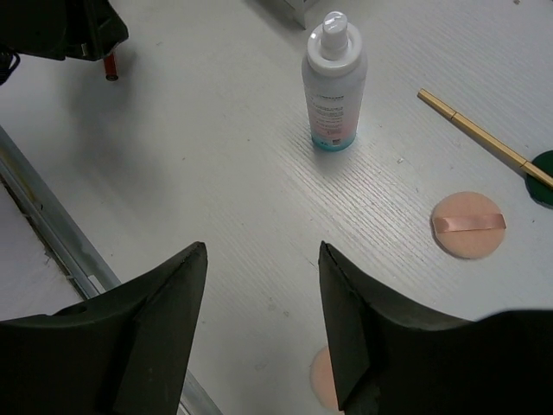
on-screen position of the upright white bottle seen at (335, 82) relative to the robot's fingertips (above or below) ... above
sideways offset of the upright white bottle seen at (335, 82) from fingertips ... 4 centimetres to the right
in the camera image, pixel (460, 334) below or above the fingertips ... below
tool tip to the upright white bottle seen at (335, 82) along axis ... 12 centimetres
